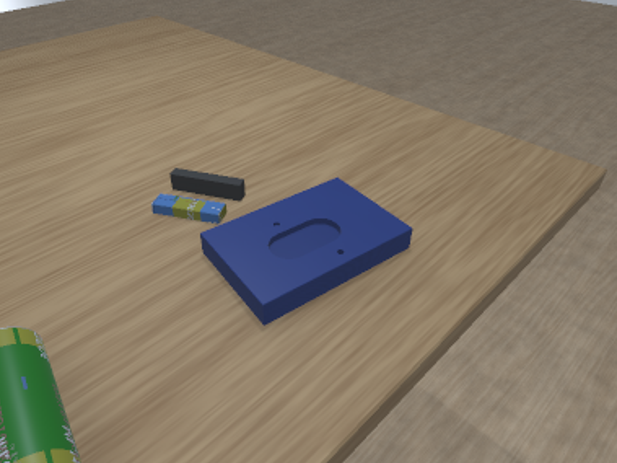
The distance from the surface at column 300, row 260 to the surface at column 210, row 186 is 17 cm.
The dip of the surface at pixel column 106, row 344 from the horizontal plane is 0°.
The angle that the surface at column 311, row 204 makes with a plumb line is 90°.
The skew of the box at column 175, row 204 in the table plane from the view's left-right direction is 14°.
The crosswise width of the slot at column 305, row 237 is 4 cm.
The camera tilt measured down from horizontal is 39°.
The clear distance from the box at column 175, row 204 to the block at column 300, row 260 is 3 cm.
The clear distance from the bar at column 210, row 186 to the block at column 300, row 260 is 5 cm.
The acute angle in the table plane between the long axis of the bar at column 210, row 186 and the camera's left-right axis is 15°.
